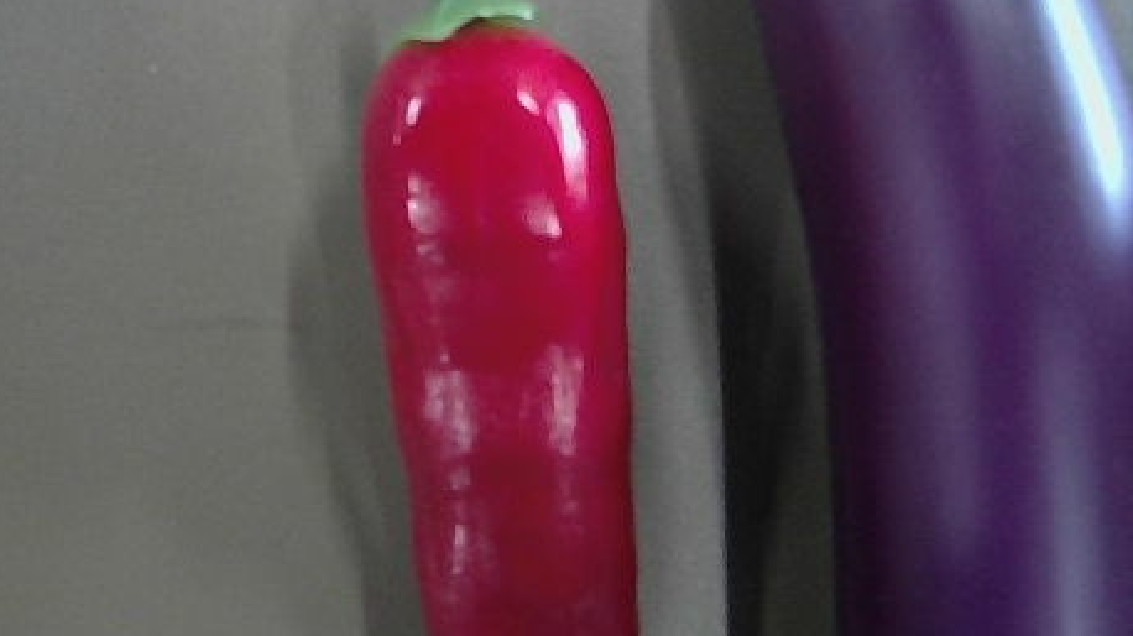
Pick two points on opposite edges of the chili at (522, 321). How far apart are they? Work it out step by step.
Actual span ≈ 3.2 cm
Edge pixels: (383, 332), (627, 313)
Span in pixels = sqrt((627 - 383)^2 + (332 - 313)^2) = 245 px
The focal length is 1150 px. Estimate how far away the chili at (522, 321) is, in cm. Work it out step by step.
Distance from the camera = focal length * actual span / span in pixels = 1150 * 3.2 / 245 = 15.0 cm
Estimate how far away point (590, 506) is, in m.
0.14
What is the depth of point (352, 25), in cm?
17.2
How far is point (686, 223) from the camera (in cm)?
17.0
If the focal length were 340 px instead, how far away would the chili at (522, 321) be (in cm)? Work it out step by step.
Distance from the camera = focal length * actual span / span in pixels = 340 * 3.2 / 245 = 4.4 cm
